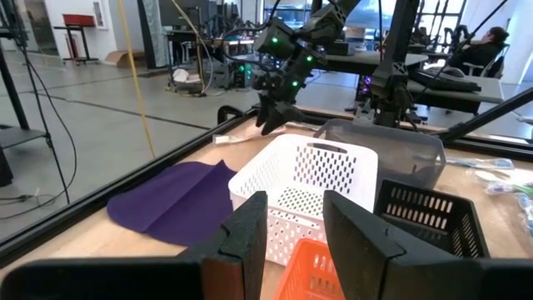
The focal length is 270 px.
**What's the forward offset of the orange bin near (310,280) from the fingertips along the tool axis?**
About 10.4 cm.

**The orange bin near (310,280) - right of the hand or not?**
Yes.

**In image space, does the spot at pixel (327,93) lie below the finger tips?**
No.

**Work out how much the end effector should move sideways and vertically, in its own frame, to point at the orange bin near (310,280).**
2.9 cm to the right; 14.8 cm down.

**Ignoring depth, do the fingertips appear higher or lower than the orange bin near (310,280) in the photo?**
Higher.

